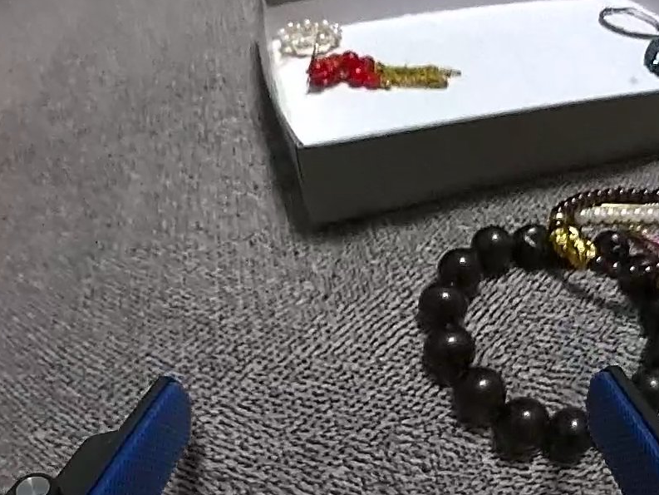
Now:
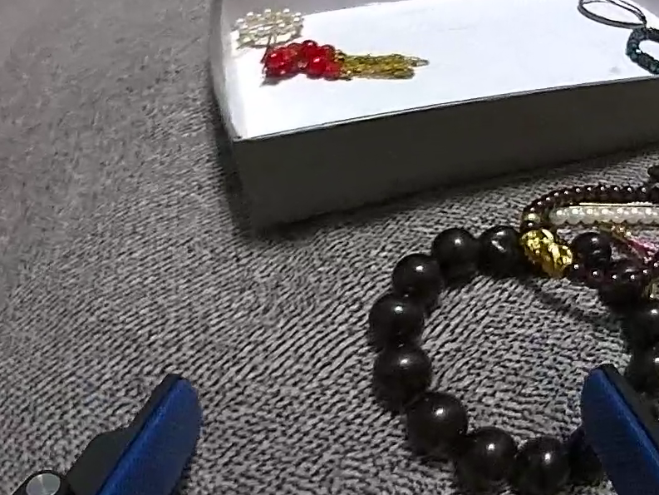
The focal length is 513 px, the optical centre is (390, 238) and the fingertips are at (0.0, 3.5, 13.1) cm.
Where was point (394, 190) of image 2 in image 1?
[433, 193]
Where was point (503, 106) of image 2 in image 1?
[531, 117]
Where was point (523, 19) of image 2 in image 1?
[549, 31]
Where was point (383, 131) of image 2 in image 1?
[429, 139]
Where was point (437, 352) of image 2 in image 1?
[478, 333]
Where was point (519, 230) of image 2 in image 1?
[548, 228]
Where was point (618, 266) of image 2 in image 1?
[635, 260]
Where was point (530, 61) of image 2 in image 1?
[555, 73]
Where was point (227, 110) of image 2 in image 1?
[283, 117]
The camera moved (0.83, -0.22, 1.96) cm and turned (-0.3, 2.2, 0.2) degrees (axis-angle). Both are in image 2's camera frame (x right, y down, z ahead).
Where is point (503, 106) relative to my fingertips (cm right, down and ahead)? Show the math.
In image 1: (531, 117)
Lens distortion: small
Without the rotation = (531, 117) rotated by (0.3, -2.2, -0.2) degrees = (510, 115)
Parallax in y = 115 - 106 = 9 px, too small to triangulate
Estimated depth: about 15.7 cm
Right of the camera: about 3.6 cm
Down from the camera: about -4.2 cm
From the fingertips = (right, down, depth) - fingertips = (3.6, -4.2, 15.7) - (0.0, 3.5, 13.1) = (3.6, -7.7, 2.6) cm
Between the fingers? no
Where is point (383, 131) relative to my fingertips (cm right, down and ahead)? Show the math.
In image 1: (429, 139)
Lens distortion: small
Without the rotation = (429, 139) rotated by (0.3, -2.2, -0.2) degrees = (409, 136)
Parallax in x = 409 - 383 = 26 px
Pixels from centre = 409 - 390 = 19 px
Depth = (focal length * move right - pixels from centre * move ahead) / parallax = (513 * 0.83 - 19 * 1.96) / 26 = (425.79 - 37.24) / 26 = 388.55 / 26 = 14.9 cm
Right of the camera = (x - centre x) * depth / focal length = (383 - 390) * 14.9 / 513 = -0.2 cm
Down from the camera = (y - centre y) * depth / focal length = (131 - 238) * 14.9 / 513 = -3.1 cm
From the fingertips = (right, down, depth) - fingertips = (-0.2, -3.1, 14.9) - (0.0, 3.5, 13.1) = (-0.2, -6.6, 1.8) cm
Between the fingers? no
